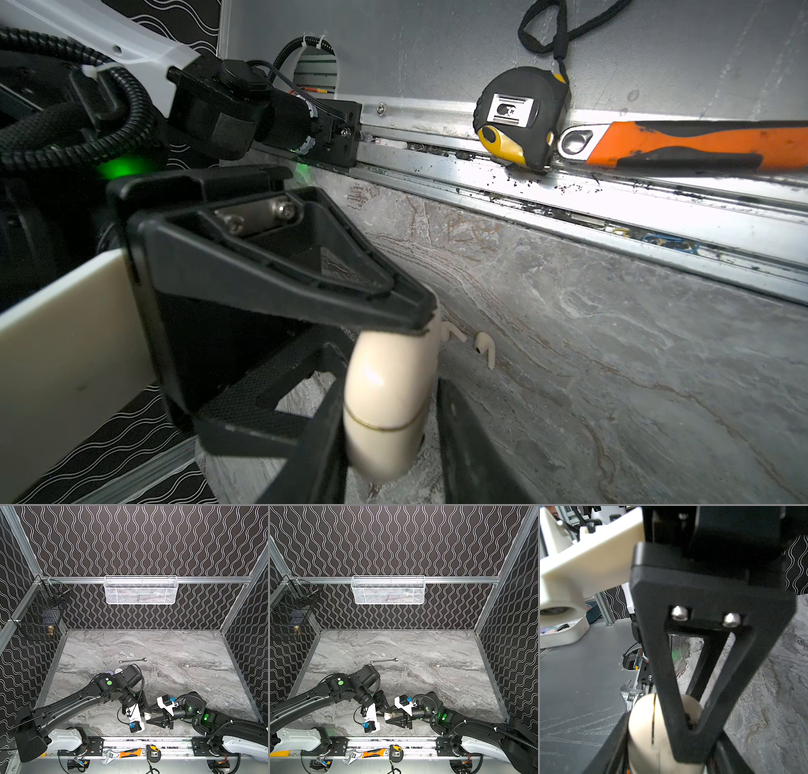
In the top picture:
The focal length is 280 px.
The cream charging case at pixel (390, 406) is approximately 0.023 m in width.
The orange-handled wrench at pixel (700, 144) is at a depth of 0.162 m.
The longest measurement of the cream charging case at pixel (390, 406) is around 0.038 m.
